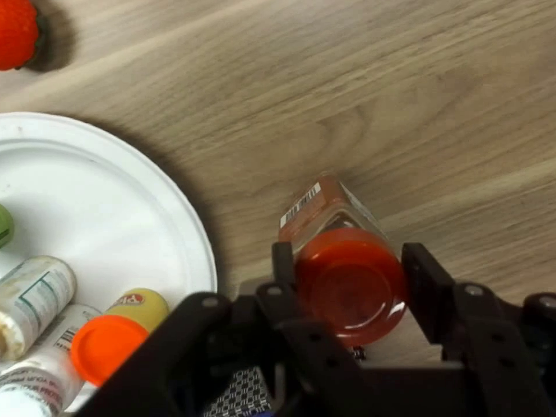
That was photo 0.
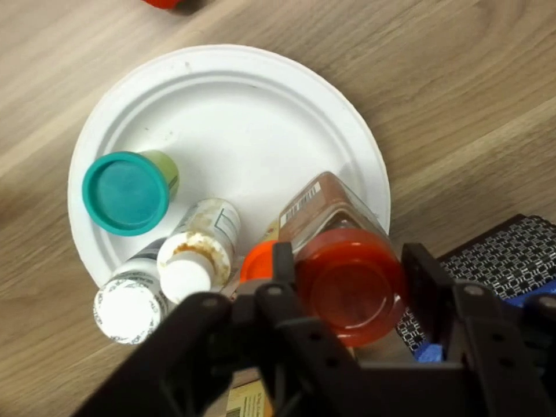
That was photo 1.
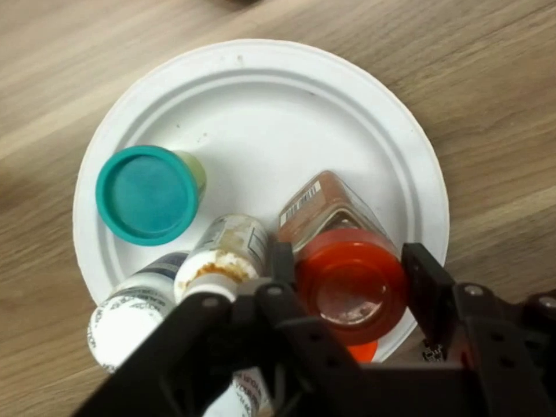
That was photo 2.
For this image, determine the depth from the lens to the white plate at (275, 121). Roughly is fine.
~0.25 m
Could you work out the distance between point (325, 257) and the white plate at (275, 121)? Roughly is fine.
~0.12 m
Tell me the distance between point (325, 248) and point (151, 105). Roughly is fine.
~0.14 m
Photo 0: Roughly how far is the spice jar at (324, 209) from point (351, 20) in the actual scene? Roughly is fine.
~0.13 m
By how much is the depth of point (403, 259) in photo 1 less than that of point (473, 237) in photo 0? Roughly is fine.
0.13 m
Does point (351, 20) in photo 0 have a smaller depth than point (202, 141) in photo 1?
yes
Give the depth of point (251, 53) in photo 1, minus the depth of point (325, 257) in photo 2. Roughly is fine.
0.10 m
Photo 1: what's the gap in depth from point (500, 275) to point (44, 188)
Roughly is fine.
~0.05 m
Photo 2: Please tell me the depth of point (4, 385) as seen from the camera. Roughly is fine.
~0.31 m
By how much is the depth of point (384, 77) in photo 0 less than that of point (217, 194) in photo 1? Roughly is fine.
0.05 m
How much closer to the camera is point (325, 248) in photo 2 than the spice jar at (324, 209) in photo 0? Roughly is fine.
0.03 m
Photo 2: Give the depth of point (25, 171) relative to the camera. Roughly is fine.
~0.27 m
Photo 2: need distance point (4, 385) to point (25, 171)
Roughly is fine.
~0.17 m
